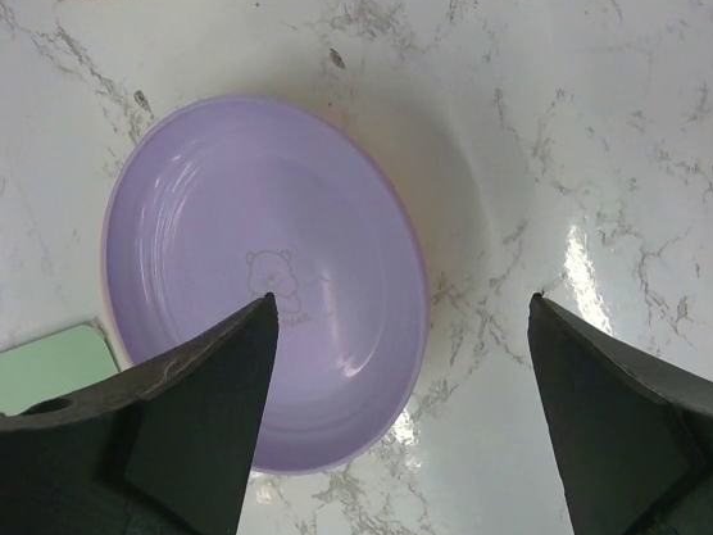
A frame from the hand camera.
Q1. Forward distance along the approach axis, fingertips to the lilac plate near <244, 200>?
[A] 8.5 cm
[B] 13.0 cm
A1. [B]

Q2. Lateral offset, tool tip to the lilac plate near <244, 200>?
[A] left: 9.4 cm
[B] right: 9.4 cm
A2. [A]

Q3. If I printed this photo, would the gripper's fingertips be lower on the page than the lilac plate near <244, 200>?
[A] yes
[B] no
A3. [A]

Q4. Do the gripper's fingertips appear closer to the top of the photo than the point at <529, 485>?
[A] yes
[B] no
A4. [A]

